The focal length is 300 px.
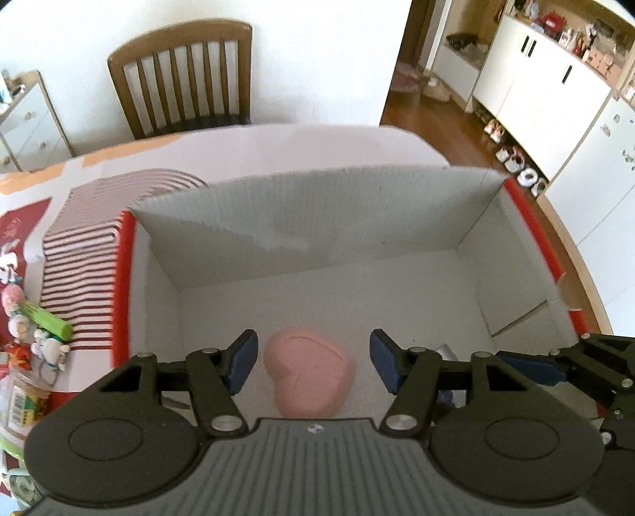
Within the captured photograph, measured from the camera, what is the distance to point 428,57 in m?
2.150

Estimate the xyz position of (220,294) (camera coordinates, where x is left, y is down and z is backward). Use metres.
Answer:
(0.078, 0.025, -0.239)

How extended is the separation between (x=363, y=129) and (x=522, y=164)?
1872mm

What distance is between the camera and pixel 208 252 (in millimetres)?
204

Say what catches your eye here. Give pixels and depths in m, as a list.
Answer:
- pink heart box (310, 377): 0.195 m

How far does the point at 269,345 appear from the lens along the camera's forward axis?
217mm

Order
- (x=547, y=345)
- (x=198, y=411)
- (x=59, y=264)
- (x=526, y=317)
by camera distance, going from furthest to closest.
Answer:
(x=59, y=264) > (x=526, y=317) > (x=547, y=345) > (x=198, y=411)

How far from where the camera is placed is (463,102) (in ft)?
6.586

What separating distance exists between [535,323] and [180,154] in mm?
415

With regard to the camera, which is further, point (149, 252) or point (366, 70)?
point (366, 70)

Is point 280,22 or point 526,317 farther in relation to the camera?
point 280,22

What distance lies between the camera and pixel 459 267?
278 mm

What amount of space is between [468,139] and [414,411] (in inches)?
89.70

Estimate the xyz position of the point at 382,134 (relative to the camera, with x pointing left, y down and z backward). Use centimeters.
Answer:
(-9.5, -18.2, -38.2)

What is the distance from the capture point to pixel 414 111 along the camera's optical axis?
1919mm

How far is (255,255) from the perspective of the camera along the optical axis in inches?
8.75

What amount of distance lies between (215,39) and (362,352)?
0.946 m

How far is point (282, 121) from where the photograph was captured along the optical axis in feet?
3.482
